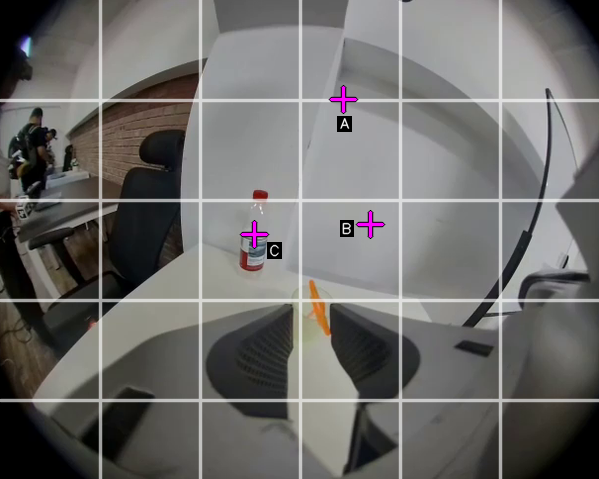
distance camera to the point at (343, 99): 363 mm
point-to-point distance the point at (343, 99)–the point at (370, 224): 444 mm
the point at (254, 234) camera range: 318 mm
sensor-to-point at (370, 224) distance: 515 mm
